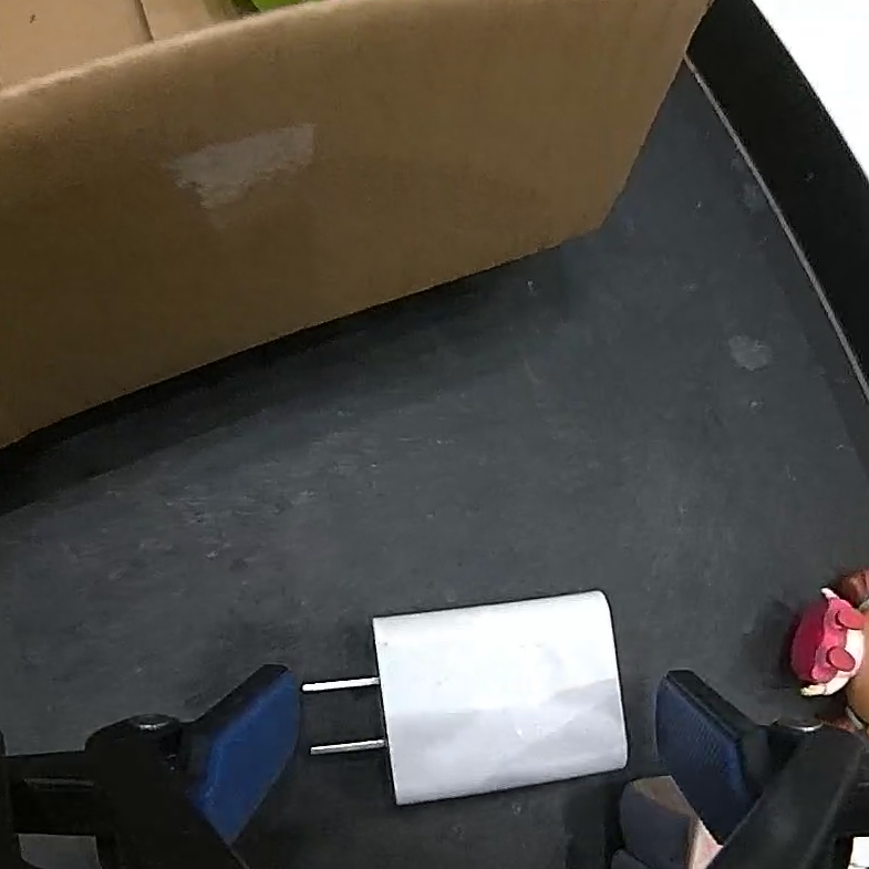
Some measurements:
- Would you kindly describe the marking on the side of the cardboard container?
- A pale, irregular scuffed patch
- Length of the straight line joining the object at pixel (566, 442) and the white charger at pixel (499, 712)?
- 0.068 metres
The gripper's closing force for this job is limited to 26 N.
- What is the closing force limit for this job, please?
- 26 N
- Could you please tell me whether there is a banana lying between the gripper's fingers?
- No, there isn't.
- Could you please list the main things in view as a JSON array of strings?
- ["cardboard box", "white charger", "pink and white figurine", "gripper fingers with blue pads", "dark surface"]
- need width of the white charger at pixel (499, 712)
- 0.048 metres
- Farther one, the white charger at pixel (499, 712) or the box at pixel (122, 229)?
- The white charger
